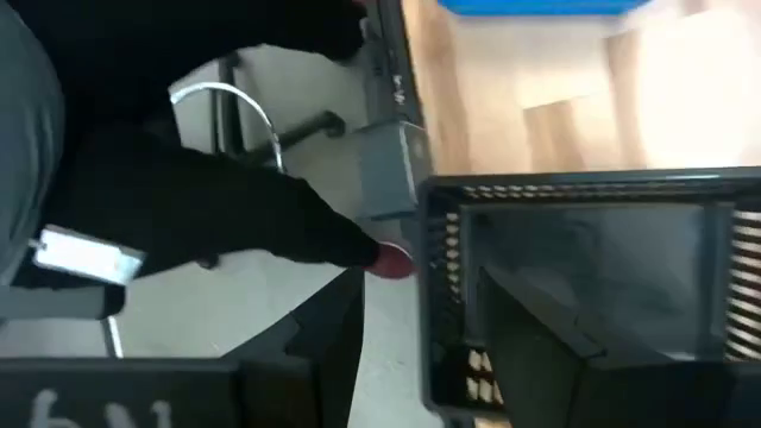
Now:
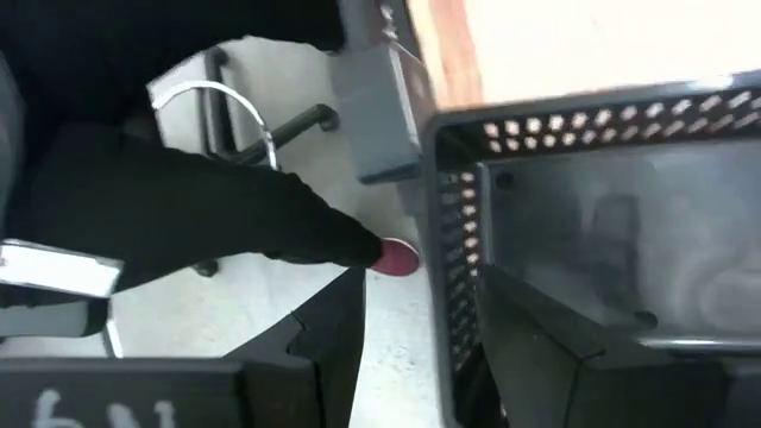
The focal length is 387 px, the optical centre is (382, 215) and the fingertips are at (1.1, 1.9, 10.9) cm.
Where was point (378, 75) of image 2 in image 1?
[387, 144]
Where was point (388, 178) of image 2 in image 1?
[390, 217]
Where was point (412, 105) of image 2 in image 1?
[412, 167]
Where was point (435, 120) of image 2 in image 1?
[429, 181]
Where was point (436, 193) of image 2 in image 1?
[426, 231]
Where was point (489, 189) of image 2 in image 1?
[469, 225]
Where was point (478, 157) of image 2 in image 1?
[461, 201]
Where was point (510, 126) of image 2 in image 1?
[489, 187]
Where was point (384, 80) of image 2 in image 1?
[392, 148]
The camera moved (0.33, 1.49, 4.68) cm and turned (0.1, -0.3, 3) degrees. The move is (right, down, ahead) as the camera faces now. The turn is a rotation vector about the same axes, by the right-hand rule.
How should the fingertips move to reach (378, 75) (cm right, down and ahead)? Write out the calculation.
Match in image 1: (387, 144)
Lens distortion: small
With the camera's turn undone = (387, 144) rotated by (-0.1, 0.3, -3) degrees = (385, 144)
Disparity in y = 144 - 75 = 69 px
Pixels from centre = 144 - 215 = -71 px
Depth = (focal length * move down - pixels from centre * move ahead) / disparity = (387 * 1.49 - (-71) * 4.68) / 69 = (576.63 - (-332.28)) / 69 = 908.91 / 69 = 13.2 cm
Right of the camera = (x - centre x) * depth / focal length = (378 - 382) * 13.2 / 387 = -0.1 cm
Down from the camera = (y - centre y) * depth / focal length = (75 - 215) * 13.2 / 387 = -4.8 cm
From the fingertips = (right, down, depth) - fingertips = (-0.1, -4.8, 13.2) - (1.1, 1.9, 10.9) = (-1.2, -6.7, 2.3) cm
If I closed now, would that point be between the fingertips? no
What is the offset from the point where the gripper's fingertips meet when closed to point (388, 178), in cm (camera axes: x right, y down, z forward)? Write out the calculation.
Match in image 1: (390, 217)
Lens distortion: small
With the camera's turn undone = (390, 217) rotated by (-0.1, 0.3, -3) degrees = (392, 217)
Disparity in y = 217 - 178 = 39 px
Pixels from centre = 217 - 215 = 2 px
Depth = (focal length * move down - pixels from centre * move ahead) / disparity = (387 * 1.49 - 2 * 4.68) / 39 = (576.63 - 9.36) / 39 = 567.27 / 39 = 14.5 cm
Right of the camera = (x - centre x) * depth / focal length = (388 - 382) * 14.5 / 387 = 0.2 cm
Down from the camera = (y - centre y) * depth / focal length = (178 - 215) * 14.5 / 387 = -1.4 cm
From the fingertips = (right, down, depth) - fingertips = (0.2, -1.4, 14.5) - (1.1, 1.9, 10.9) = (-0.9, -3.3, 3.6) cm
If I closed now, would that point be between the fingertips? no
